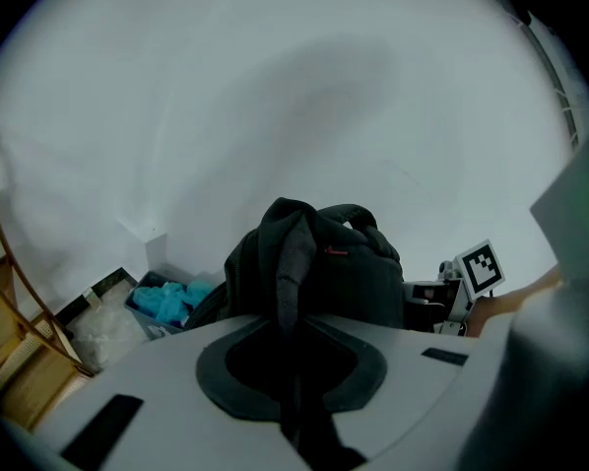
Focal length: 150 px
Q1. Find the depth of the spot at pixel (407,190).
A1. 14.3 inches

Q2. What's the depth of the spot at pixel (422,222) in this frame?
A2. 15.5 inches

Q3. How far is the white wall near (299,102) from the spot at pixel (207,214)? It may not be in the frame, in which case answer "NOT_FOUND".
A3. 16.0 inches

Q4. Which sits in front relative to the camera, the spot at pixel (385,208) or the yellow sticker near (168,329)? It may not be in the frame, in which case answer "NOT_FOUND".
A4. NOT_FOUND

